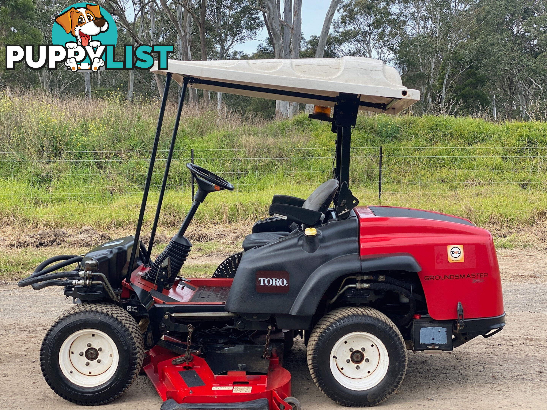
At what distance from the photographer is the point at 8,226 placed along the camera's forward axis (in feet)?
30.2

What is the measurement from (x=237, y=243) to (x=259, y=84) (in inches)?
205

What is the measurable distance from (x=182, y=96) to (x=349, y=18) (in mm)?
30573

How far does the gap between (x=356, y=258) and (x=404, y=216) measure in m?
0.58

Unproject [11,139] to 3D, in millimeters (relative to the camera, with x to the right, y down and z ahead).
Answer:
(-6467, -1621, 12367)

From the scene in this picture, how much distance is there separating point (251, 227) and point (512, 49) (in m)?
25.7

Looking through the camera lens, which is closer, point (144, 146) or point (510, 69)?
point (144, 146)

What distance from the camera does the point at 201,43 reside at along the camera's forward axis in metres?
23.9

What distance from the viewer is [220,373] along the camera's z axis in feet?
11.2

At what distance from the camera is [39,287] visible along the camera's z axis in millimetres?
3432

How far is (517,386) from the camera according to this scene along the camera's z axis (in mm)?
3631

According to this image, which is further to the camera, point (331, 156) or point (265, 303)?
point (331, 156)

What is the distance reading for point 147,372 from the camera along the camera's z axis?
355 cm

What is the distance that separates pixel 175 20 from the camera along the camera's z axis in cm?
2025

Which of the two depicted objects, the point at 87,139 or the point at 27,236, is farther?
the point at 87,139

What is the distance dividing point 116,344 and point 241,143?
34.0 feet

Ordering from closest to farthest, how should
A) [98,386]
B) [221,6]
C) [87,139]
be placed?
1. [98,386]
2. [87,139]
3. [221,6]

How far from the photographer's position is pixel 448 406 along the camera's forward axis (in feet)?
11.0

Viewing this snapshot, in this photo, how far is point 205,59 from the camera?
2447cm

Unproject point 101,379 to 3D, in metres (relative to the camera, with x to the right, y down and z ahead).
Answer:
(-1.15, 1.17, 3.36)

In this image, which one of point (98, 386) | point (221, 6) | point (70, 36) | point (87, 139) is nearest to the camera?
point (98, 386)

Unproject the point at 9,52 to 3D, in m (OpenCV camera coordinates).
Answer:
(-8.71, -5.02, 16.52)

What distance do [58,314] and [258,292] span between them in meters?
2.90
